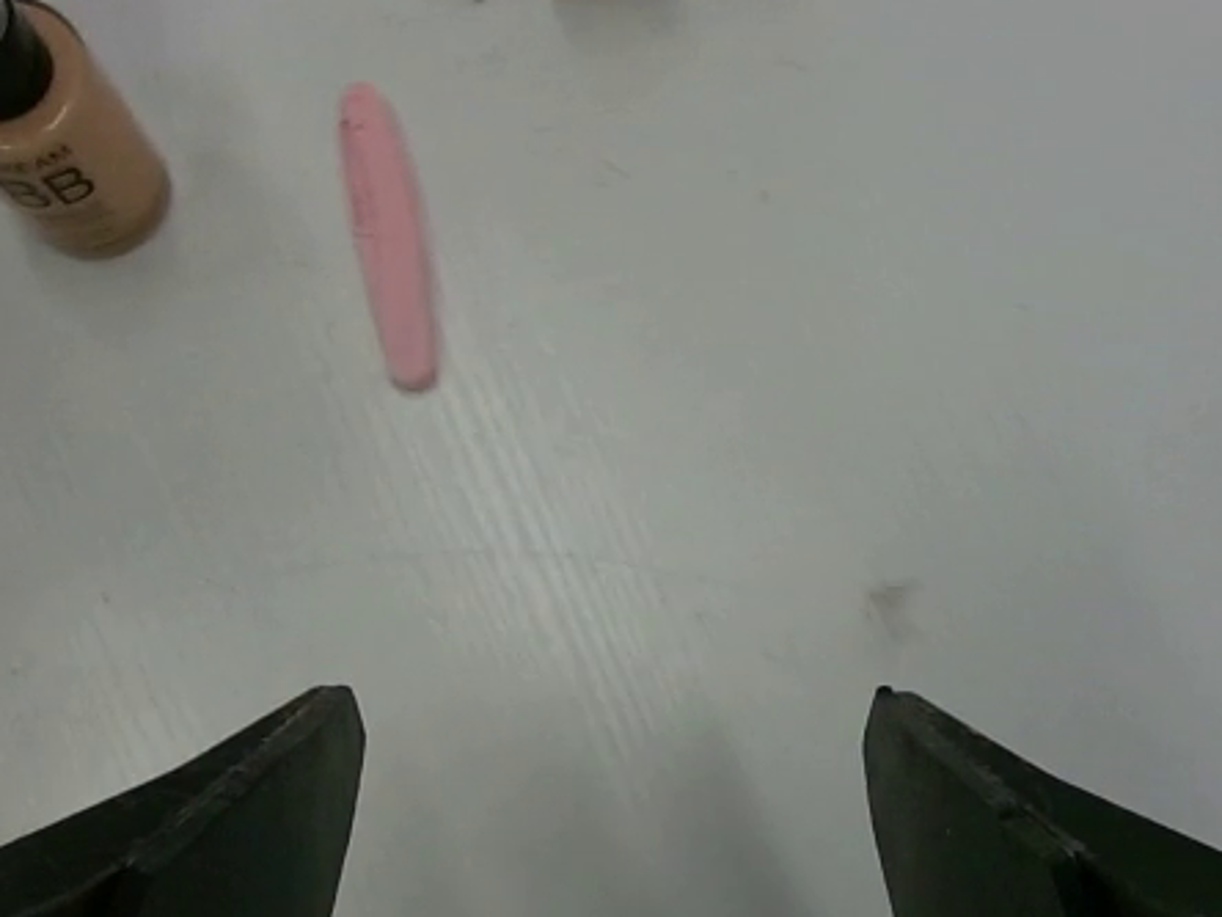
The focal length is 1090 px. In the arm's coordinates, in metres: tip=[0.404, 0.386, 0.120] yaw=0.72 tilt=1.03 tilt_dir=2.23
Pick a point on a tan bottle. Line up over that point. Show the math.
Tan bottle: at (42, 136)
Where the gripper would land: (572, 728)
Offset right in the image: about -0.109 m
Offset up in the image: about 0.117 m
Image right, in the arm's axes = (cos(yaw), sin(yaw)) = (cos(0.72), sin(0.72)) = (0.752, 0.659)
Image up, in the arm's axes = (-sin(yaw), cos(yaw)) = (-0.659, 0.752)
Move = offset right * image right + offset up * image up = -0.109 * (0.752, 0.659) + 0.117 * (-0.659, 0.752) = (-0.159, 0.016) m
New position = tip + move = (0.404, 0.386) + (-0.159, 0.016) = (0.245, 0.402) m
Length of the move = sqrt((-0.159)^2 + 0.016^2) = 0.160 m
Already lined up (within 0.02 m)? 0.160 >= 0.02, so no
